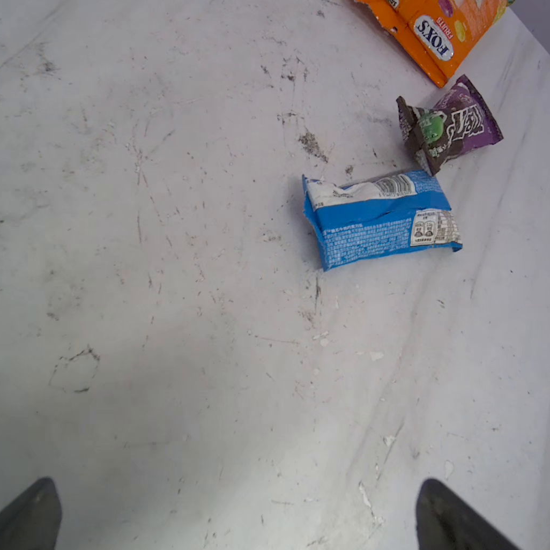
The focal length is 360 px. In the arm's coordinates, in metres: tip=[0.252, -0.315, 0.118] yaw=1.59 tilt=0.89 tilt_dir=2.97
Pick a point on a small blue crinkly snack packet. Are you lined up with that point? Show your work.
Small blue crinkly snack packet: pixel (388, 215)
Spot straight below the gripper: (194, 484)
Error right in the picture ≈ 0.121 m
Error up in the picture ≈ 0.149 m
Picture right, in the arm's axes = (cos(yaw), sin(yaw)) = (cos(1.59), sin(1.59)) = (-0.019, 1.000)
Picture up, in the arm's axes = (-sin(yaw), cos(yaw)) = (-1.000, -0.019)
Move = error right * picture right + error up * picture up = 0.121 * (-0.019, 1.000) + 0.149 * (-1.000, -0.019) = (-0.151, 0.118) m
New position = tip + move = (0.252, -0.315) + (-0.151, 0.118) = (0.101, -0.197) m
Length of the move = sqrt((-0.151)^2 + 0.118^2) = 0.192 m
Lined up (within 0.02 m)? 0.192 >= 0.02, so no
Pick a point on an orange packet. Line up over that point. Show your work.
Orange packet: pixel (438, 14)
Spot straight below the gripper: (194, 484)
Error right in the picture ≈ 0.199 m
Error up in the picture ≈ 0.348 m
Picture right, in the arm's axes = (cos(yaw), sin(yaw)) = (cos(1.59), sin(1.59)) = (-0.019, 1.000)
Picture up, in the arm's axes = (-sin(yaw), cos(yaw)) = (-1.000, -0.019)
Move = error right * picture right + error up * picture up = 0.199 * (-0.019, 1.000) + 0.348 * (-1.000, -0.019) = (-0.352, 0.192) m
New position = tip + move = (0.252, -0.315) + (-0.352, 0.192) = (-0.100, -0.123) m
Length of the move = sqrt((-0.352)^2 + 0.192^2) = 0.401 m
Lined up before moving (within 0.02 m)? 0.401 >= 0.02, so no
